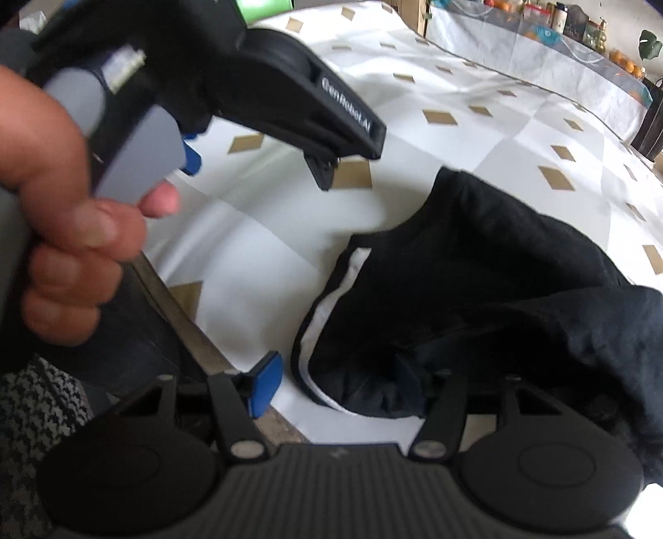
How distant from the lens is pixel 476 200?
0.20 m

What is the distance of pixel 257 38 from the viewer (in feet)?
0.25

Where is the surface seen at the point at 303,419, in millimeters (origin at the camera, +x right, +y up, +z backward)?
(-19, -72, -156)

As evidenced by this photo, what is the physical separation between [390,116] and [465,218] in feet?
0.73

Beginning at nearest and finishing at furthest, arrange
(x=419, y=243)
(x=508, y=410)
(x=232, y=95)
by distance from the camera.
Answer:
(x=508, y=410), (x=232, y=95), (x=419, y=243)

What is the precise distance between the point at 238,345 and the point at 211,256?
0.261ft

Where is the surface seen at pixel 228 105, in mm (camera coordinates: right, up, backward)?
(-44, 72, -102)

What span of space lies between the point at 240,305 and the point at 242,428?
0.466 ft

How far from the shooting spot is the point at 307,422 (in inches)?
6.13

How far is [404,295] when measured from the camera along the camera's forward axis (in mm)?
187

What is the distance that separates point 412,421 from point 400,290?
8.0 cm

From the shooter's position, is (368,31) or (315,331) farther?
(368,31)

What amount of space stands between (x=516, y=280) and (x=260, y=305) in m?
0.17

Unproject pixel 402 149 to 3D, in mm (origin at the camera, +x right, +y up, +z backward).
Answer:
(68, 146, -300)

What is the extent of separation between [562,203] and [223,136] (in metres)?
0.42

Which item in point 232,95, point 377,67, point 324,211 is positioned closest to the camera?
point 232,95

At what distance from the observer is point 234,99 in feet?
0.32

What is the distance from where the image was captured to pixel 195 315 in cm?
19.3

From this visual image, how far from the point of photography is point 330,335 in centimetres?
17.4

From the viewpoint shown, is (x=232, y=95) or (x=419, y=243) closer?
(x=232, y=95)

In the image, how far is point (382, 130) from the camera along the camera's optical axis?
0.421ft

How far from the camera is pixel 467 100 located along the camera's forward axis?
482 millimetres

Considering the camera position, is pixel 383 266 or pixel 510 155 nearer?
pixel 383 266
